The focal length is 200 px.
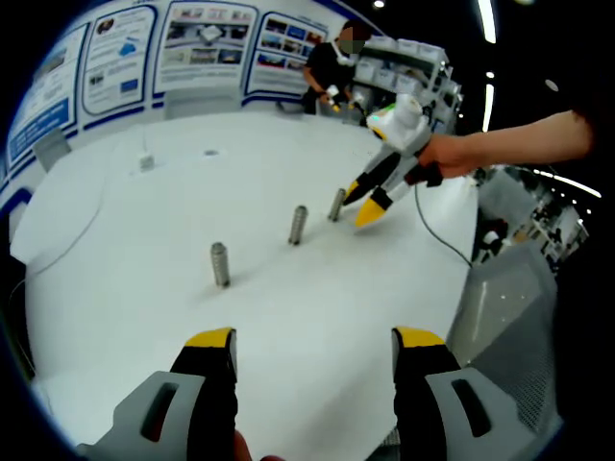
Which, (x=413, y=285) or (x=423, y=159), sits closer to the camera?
(x=423, y=159)

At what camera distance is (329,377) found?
0.508 ft

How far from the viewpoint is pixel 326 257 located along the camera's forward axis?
0.887 feet

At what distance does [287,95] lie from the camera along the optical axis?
2135mm

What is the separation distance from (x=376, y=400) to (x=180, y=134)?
80.5 centimetres

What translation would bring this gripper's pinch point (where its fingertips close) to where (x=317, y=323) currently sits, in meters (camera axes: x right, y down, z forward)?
(0.003, 0.032, 0.082)

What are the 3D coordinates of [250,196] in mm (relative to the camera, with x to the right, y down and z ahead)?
(-104, -67, 335)

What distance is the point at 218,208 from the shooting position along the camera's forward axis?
0.293 metres

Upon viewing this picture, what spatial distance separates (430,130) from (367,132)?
45.74 inches

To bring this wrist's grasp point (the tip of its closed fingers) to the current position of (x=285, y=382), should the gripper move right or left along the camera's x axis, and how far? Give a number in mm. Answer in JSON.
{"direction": "left", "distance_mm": 26}

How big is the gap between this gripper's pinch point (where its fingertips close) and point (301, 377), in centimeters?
7.8

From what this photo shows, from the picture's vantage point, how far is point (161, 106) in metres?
1.243

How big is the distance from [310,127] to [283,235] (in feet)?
2.637

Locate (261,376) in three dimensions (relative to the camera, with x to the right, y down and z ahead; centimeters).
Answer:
(-4.3, 12.2, 14.4)

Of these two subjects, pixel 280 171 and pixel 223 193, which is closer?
pixel 223 193

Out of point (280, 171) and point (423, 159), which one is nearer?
point (423, 159)

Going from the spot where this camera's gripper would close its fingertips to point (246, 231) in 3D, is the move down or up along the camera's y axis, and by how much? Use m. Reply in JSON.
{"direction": "up", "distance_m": 0.063}

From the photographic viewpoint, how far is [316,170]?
0.480m

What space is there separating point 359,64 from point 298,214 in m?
2.936

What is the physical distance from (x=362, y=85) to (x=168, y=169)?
9.291 feet

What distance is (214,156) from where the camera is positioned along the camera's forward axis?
0.432 metres

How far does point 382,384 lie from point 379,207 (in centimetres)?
23.2

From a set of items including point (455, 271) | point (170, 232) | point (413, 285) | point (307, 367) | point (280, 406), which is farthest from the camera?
point (455, 271)

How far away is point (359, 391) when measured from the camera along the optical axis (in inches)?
5.80

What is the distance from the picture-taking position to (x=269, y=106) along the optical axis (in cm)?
209.8

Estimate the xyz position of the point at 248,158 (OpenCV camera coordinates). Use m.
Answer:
(-0.150, -0.183, 0.449)

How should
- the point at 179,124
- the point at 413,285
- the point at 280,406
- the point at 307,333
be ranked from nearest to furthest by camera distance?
1. the point at 280,406
2. the point at 307,333
3. the point at 413,285
4. the point at 179,124
